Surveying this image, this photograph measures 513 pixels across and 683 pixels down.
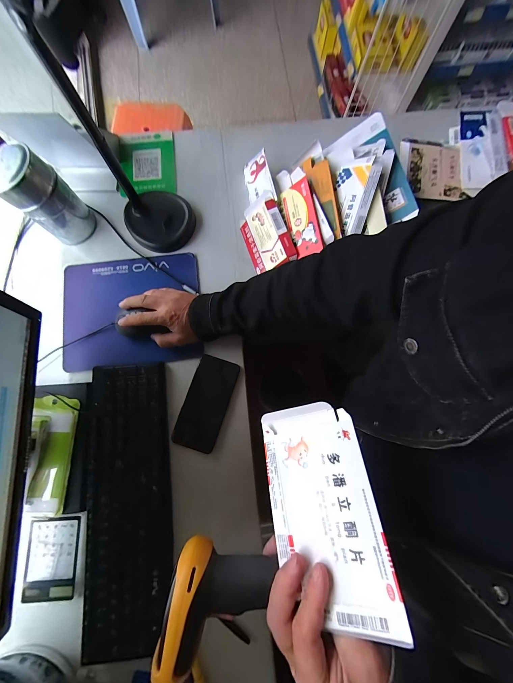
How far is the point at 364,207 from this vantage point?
1.436 feet

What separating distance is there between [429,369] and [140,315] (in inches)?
15.59

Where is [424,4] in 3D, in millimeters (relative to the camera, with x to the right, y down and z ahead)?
(693, -1388, 1071)

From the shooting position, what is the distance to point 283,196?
49.1 centimetres

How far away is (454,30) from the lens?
115.2cm

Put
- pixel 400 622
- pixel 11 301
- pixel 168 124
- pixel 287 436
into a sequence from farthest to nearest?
1. pixel 168 124
2. pixel 11 301
3. pixel 287 436
4. pixel 400 622

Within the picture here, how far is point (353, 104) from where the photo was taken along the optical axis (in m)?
1.368

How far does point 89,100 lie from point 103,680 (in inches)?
97.00

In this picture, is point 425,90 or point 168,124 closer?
point 168,124

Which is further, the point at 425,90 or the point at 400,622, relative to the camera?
the point at 425,90

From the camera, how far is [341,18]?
1.390m

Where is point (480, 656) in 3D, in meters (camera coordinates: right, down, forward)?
(0.173, 0.243, 0.201)

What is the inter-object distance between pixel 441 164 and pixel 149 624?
3.074 ft

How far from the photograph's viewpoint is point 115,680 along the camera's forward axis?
1.250 feet

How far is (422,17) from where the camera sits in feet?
3.642

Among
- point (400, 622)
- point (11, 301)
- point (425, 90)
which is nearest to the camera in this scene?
point (400, 622)

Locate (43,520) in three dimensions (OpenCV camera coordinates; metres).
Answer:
(-0.337, 0.283, 0.411)

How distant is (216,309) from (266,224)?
202 mm

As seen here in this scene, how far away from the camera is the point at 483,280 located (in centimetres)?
17.8

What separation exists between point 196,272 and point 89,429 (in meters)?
0.333

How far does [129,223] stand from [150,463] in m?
0.446

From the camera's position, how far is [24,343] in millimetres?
397

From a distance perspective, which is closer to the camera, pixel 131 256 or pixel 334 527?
pixel 334 527
